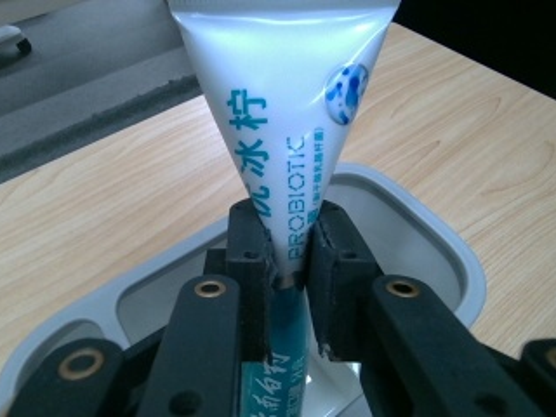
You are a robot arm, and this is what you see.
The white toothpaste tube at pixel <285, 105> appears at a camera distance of seventy-five millimetres.
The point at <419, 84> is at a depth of three hundred eighty-eight millimetres.
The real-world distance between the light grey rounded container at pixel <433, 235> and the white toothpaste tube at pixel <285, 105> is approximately ninety-two millimetres.
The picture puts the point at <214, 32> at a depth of sixty-nine millimetres.
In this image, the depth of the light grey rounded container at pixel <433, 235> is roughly one hundred forty-two millimetres.
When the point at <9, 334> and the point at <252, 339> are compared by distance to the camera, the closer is the point at <252, 339>.
